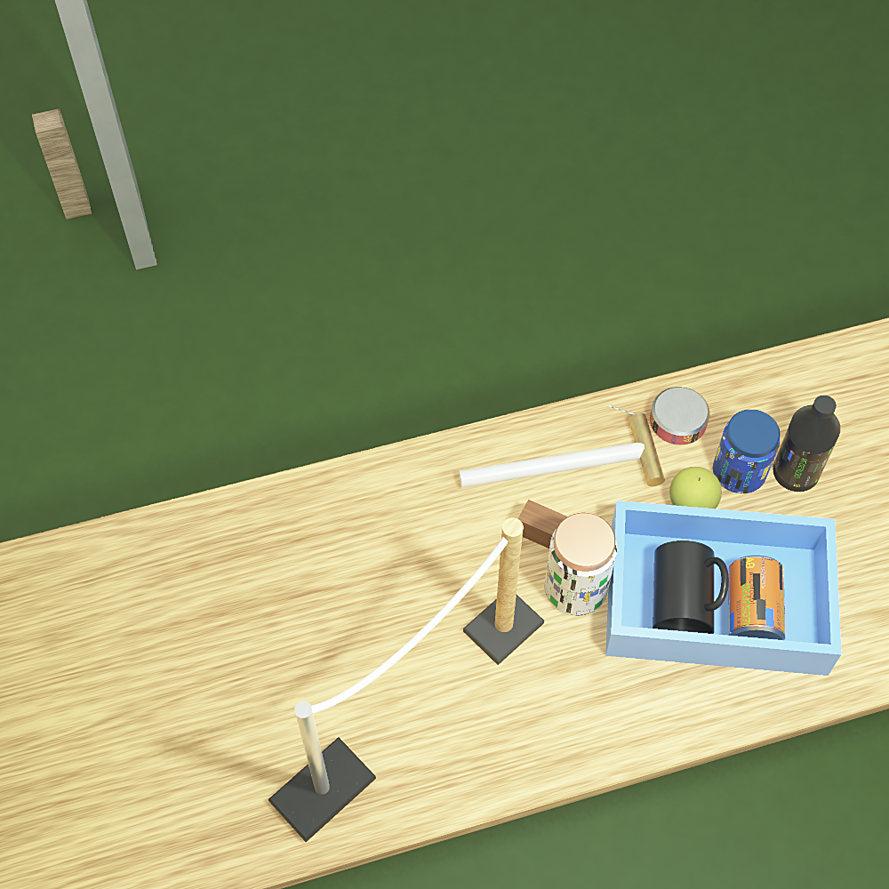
Q: Is the distance from the camera to the spot at pixel [877, 43] smaller than the distance from the camera to the can at [756, 598]?
[A] No
[B] Yes
A: A
Q: Which is closer to the camera if you compare the spot at pixel [539, 400] and the jar at [580, 564]?
[A] the jar at [580, 564]
[B] the spot at pixel [539, 400]
A: A
Q: I'd like to know which is nearer the camera: the spot at pixel [753, 478] or the spot at pixel [868, 22].
[A] the spot at pixel [868, 22]
[B] the spot at pixel [753, 478]
A: B
Q: Please determine how far apart the spot at pixel [539, 400] and the jar at [580, 564] are.
[A] 1.30 m
[B] 2.61 m
[C] 0.33 m
[D] 0.65 m
A: A
Q: Which lies at the greater depth: the spot at pixel [680, 347] or the spot at pixel [796, 478]?
[A] the spot at pixel [680, 347]
[B] the spot at pixel [796, 478]
A: A
